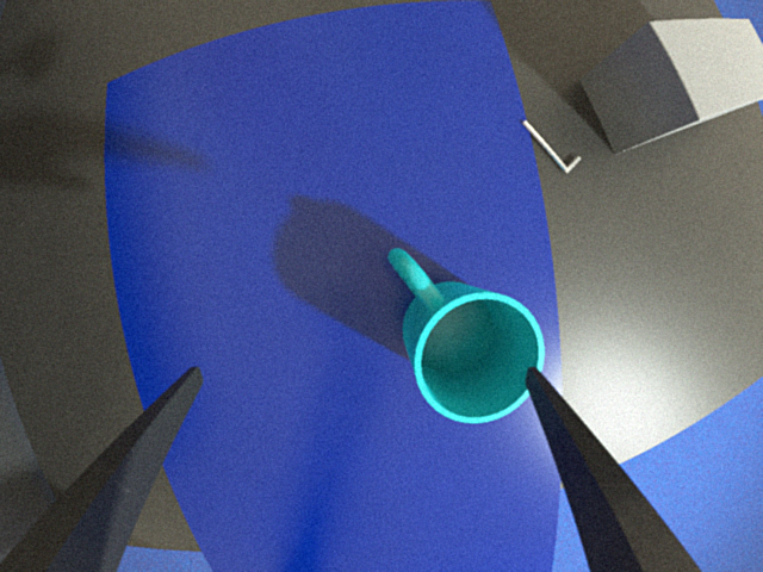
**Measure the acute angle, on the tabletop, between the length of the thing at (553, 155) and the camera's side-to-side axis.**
46 deg

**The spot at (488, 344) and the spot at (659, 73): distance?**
23.1 centimetres

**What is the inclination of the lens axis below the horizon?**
86 deg

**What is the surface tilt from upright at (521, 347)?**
0 deg

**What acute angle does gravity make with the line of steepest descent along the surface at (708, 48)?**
90 deg

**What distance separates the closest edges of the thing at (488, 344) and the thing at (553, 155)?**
11.7 centimetres

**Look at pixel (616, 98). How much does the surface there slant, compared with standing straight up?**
0 deg

